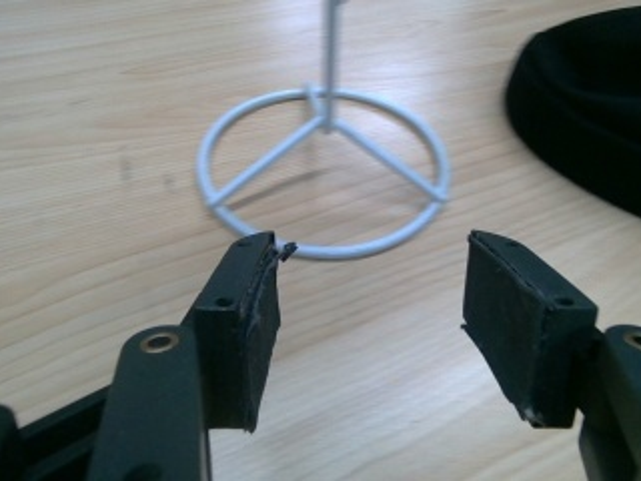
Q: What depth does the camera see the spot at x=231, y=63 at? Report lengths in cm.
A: 31.0
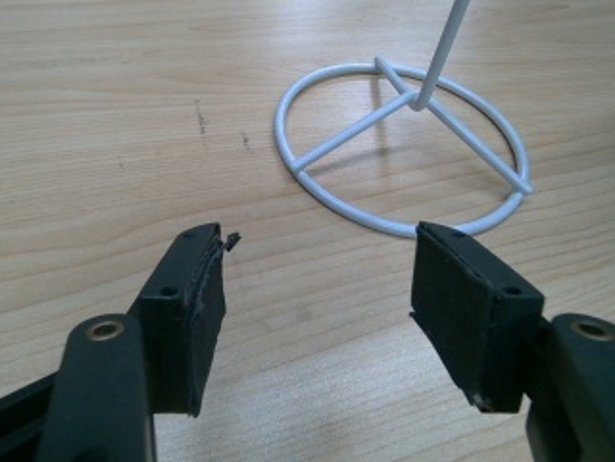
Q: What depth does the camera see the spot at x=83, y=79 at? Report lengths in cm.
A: 23.3
